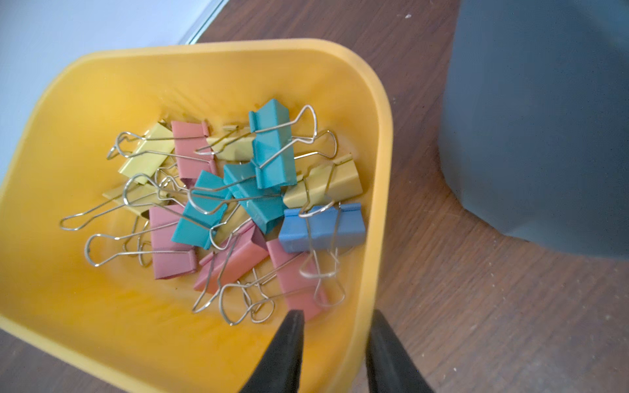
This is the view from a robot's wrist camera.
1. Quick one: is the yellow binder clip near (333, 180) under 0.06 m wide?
yes
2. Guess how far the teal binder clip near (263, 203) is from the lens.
around 0.155 m
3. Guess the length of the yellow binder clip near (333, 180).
around 0.053 m
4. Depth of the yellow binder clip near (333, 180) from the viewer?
around 0.145 m
